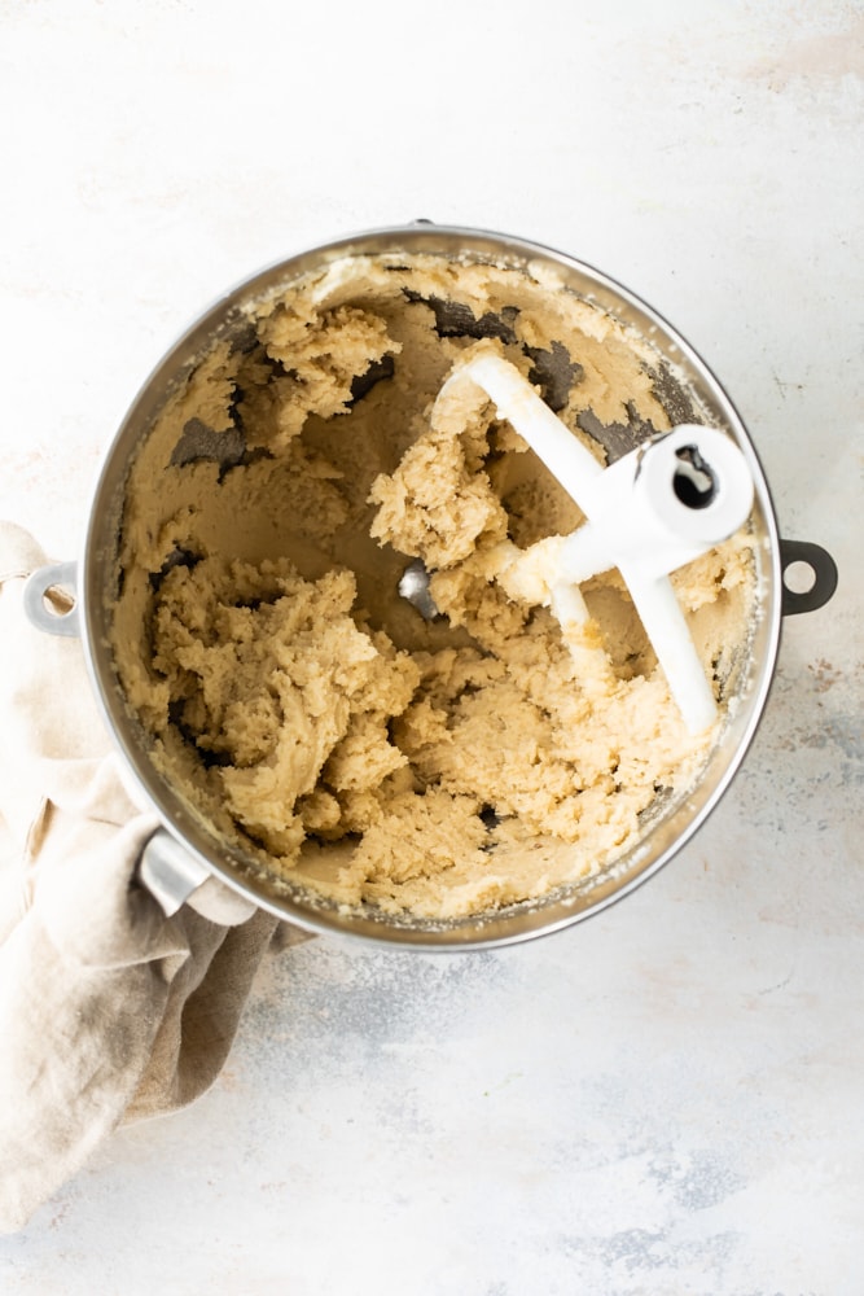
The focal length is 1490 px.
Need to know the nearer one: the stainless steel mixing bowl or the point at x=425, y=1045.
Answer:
That's the stainless steel mixing bowl.
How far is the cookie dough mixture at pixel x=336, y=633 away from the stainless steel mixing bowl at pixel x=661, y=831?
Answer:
~12.7 cm
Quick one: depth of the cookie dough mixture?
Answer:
The cookie dough mixture sits about 49.8 cm away.
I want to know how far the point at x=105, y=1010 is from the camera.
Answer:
48.5 cm from the camera.
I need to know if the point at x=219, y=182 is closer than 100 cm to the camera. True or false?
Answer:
True.
